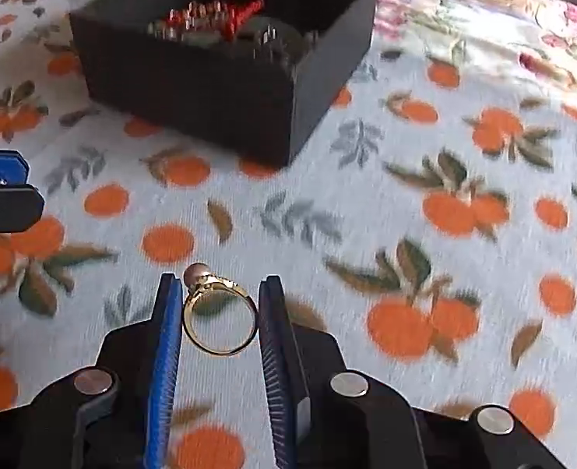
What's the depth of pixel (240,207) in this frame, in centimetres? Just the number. 20.7
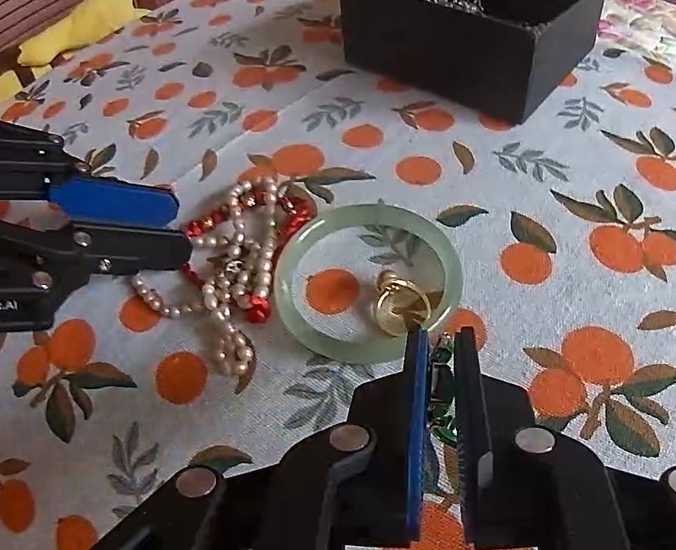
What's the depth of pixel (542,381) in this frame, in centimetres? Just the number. 15.4
